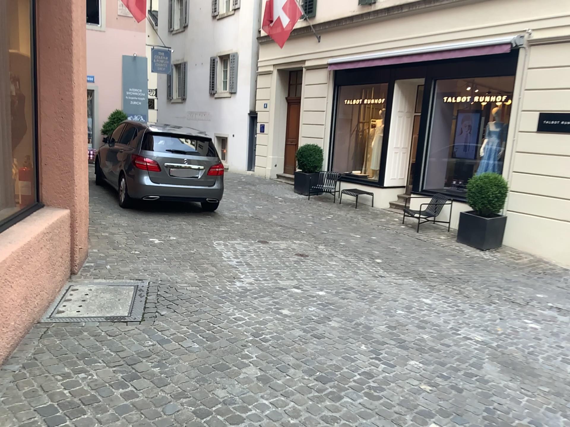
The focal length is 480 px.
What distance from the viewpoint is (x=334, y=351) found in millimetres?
3430

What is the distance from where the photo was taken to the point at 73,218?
457 cm

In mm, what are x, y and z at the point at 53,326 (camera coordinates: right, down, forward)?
(-1608, 803, 3379)

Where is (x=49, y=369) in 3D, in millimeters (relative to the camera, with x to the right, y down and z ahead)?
(-1342, 903, 2764)

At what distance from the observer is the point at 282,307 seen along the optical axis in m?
4.26

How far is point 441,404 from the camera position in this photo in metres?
2.86

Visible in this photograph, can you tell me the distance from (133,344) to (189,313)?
2.28 feet

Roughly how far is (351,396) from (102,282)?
2.65m

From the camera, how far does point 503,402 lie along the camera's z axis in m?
3.01

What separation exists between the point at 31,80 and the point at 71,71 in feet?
1.17

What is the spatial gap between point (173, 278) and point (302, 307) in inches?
52.5

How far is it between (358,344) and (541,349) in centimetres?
176

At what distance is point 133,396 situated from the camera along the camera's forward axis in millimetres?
2576

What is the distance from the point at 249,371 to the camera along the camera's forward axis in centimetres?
296

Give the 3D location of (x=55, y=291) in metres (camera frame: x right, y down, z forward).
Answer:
(-1.87, 0.65, 3.96)

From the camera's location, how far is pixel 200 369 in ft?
9.64

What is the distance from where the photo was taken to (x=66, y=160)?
4.42 meters
